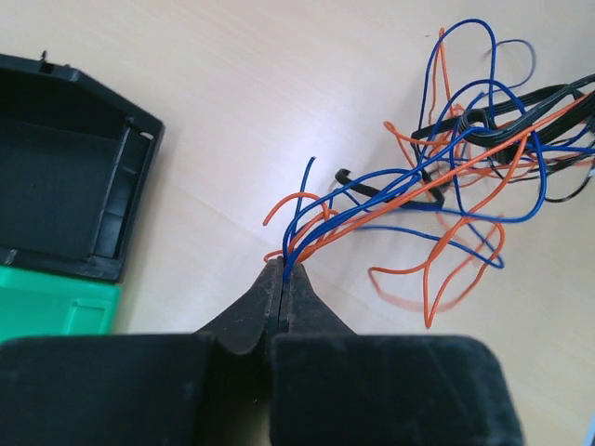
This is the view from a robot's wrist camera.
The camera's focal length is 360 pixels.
Taking 9in as the threshold, is the spot at x=423, y=252 beyond it from the camera? yes
What's the range from the camera to the spot at x=392, y=138? [inches] 12.4in
The spot at x=407, y=118 is how far from the camera? [inches] 12.7in
